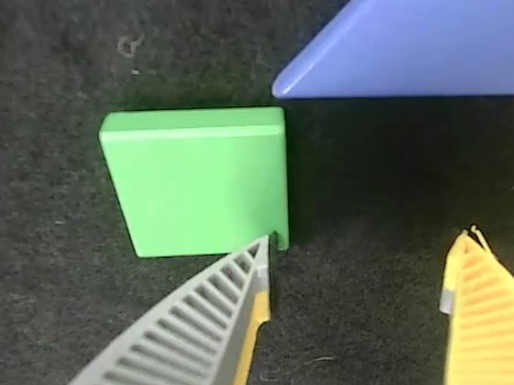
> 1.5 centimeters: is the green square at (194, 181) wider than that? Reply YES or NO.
YES
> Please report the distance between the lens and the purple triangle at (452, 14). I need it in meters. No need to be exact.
Somewhere near 0.09 meters.
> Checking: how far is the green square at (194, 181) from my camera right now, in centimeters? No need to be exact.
Looks like 11 centimeters.
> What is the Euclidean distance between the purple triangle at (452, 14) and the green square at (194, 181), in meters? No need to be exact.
Around 0.06 meters, point to point.
